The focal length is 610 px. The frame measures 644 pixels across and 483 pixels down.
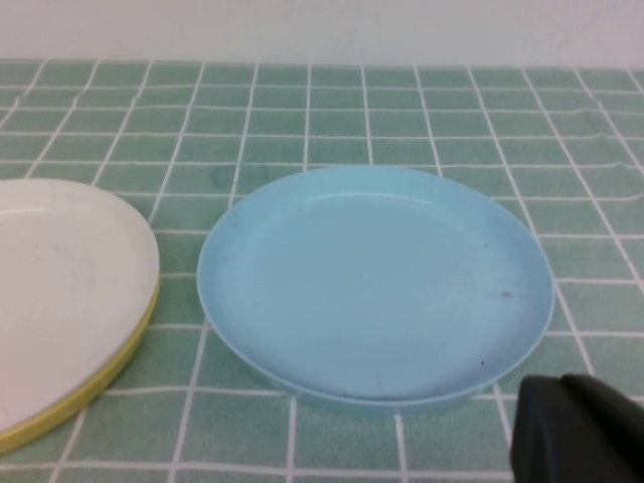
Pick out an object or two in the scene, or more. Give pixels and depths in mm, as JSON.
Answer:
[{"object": "blue plate", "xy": [374, 282], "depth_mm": 343}, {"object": "white plate", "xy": [60, 293], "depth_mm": 333}]

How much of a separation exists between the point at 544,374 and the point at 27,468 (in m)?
0.241

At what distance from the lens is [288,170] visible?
1.391ft

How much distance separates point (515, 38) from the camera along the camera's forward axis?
518 millimetres

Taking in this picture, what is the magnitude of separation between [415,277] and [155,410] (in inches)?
6.17

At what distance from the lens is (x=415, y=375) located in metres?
0.296

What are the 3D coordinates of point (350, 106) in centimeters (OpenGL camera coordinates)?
(2.9, 11.4, -48.7)

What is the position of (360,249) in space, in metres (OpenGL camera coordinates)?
(0.028, 0.000, -0.363)

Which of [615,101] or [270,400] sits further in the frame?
[615,101]

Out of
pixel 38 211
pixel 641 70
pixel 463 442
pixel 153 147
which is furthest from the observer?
pixel 641 70

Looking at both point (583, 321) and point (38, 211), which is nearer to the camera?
point (583, 321)

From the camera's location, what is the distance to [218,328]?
0.975ft

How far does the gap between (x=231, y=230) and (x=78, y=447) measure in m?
0.145

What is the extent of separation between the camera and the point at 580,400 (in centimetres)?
10.0

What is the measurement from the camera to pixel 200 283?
0.320 metres

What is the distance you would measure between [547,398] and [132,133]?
1.347 ft

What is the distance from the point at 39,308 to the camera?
0.325m

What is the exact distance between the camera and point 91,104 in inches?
19.10
